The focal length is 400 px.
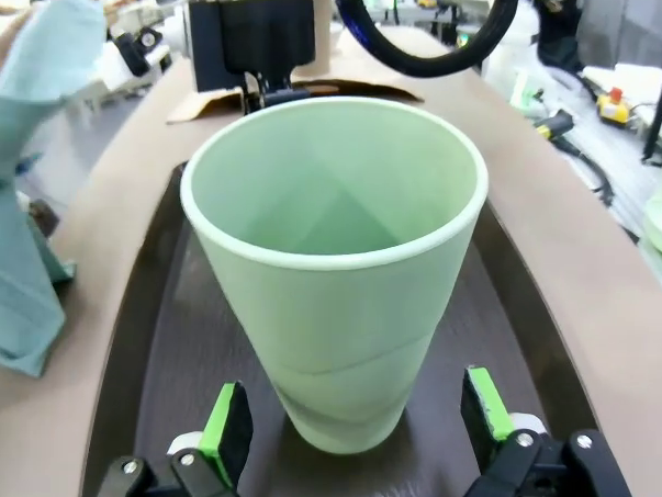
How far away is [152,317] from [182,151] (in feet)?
0.86

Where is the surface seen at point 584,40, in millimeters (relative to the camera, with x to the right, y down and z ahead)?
(2404, -1988, 2880)

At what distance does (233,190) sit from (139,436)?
0.17 meters

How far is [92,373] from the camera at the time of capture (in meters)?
0.24

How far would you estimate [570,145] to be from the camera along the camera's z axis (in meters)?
0.71

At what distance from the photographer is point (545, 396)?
20.8 cm

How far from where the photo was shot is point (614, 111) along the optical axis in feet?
2.58

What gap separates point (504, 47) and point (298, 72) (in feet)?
1.67

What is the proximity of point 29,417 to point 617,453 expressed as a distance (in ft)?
1.29

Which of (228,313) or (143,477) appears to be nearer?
(143,477)

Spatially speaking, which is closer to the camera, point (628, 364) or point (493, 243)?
point (628, 364)

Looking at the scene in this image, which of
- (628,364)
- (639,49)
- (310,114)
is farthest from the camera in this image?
(639,49)

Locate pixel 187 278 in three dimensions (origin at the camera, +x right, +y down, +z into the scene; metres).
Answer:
(-0.113, 0.023, 0.299)

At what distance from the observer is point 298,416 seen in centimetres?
16.7

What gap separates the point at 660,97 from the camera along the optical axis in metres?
0.48

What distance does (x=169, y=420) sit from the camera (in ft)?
0.70

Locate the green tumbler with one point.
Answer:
[332, 258]

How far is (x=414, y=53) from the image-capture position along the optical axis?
0.72 meters
